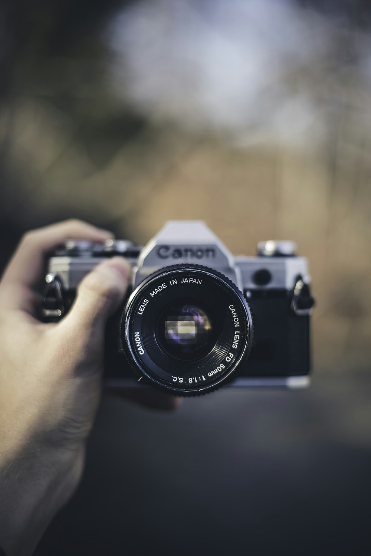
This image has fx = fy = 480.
Input: What's the minimum gripper opening that fits around the camera lens seen at (186, 330)? No need to be exact.
Output: The real-world width of the camera lens seen at (186, 330) is close to 63 mm.
Input: What's the spatial distance between the camera seen at (196, 312) and the camera lens seen at (186, 330)? No need to be exact.
Output: The camera seen at (196, 312) and the camera lens seen at (186, 330) sit about 10 mm from each other.
Input: The camera seen at (196, 312) — real length? No need to be exact.
Output: Along its longest axis, the camera seen at (196, 312) measures 142 mm.
